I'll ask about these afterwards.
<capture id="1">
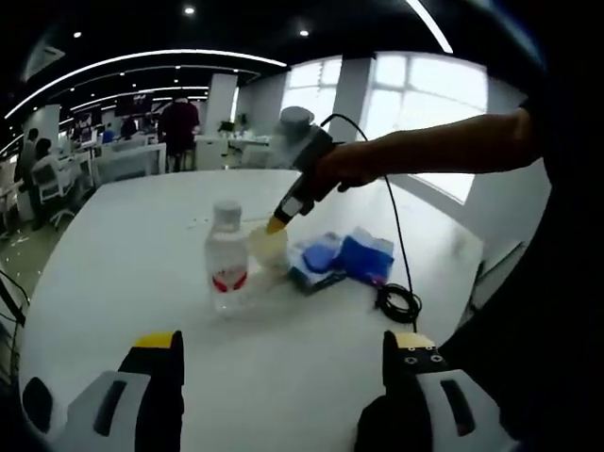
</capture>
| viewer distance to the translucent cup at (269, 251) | 32.2 centimeters. |
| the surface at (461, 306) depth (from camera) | 35.3 centimeters. |
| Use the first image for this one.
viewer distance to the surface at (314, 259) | 40.8 centimeters. |
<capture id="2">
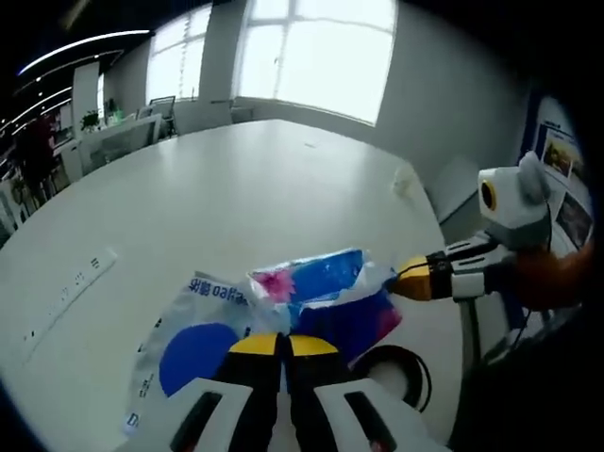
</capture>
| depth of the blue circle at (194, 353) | 16.1 centimeters. |
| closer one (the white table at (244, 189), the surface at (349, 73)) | The white table at (244, 189). |
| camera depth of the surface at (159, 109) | 120.1 centimeters. |
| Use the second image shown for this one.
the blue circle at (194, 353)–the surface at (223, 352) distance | 3.2 centimeters. |
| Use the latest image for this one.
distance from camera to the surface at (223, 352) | 16.9 centimeters. |
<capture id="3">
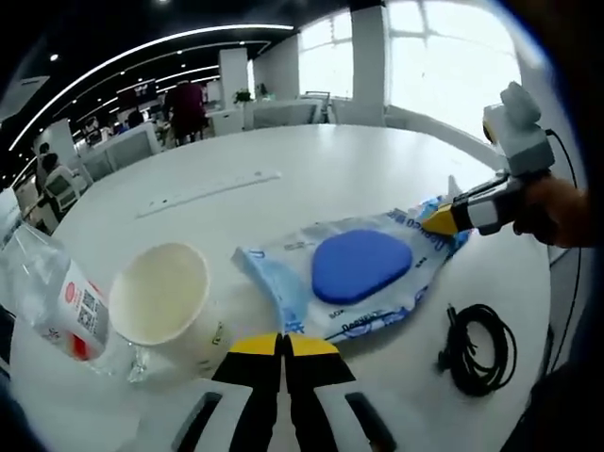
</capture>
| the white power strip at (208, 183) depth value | 36.8 centimeters. |
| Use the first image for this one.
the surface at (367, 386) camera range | 21.0 centimeters. |
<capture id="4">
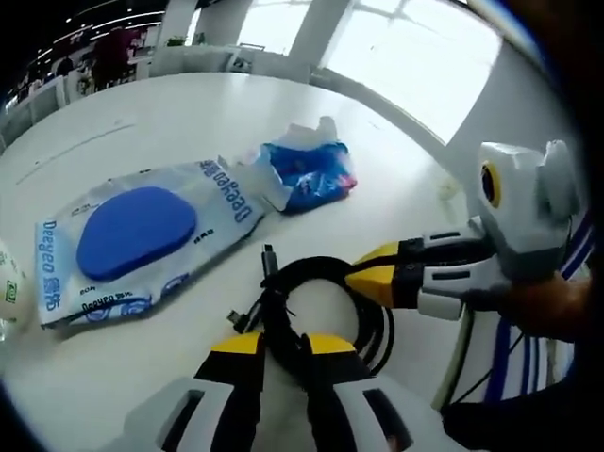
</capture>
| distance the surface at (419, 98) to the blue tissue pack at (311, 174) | 193.9 centimeters. |
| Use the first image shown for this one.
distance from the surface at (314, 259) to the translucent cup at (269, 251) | 11.9 centimeters. |
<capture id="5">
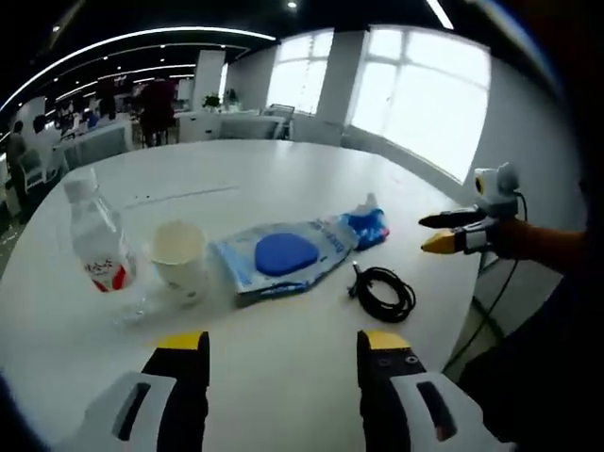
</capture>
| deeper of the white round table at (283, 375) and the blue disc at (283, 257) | The blue disc. |
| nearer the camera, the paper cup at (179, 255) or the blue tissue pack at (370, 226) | The paper cup. |
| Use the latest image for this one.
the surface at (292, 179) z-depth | 51.9 centimeters. |
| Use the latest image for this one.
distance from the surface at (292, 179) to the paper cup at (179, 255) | 38.5 centimeters. |
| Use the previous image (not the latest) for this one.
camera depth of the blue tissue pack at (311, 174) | 21.1 centimeters. |
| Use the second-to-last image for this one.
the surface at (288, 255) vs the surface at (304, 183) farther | The surface at (304, 183). |
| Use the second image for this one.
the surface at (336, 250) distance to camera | 31.2 centimeters. |
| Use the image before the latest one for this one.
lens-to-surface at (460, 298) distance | 8.4 centimeters. |
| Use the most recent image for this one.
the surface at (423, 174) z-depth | 169.0 centimeters. |
